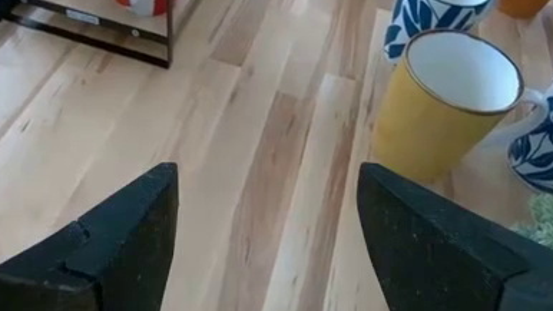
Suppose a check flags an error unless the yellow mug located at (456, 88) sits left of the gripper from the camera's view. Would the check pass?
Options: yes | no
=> no
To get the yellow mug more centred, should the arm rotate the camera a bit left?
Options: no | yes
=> no
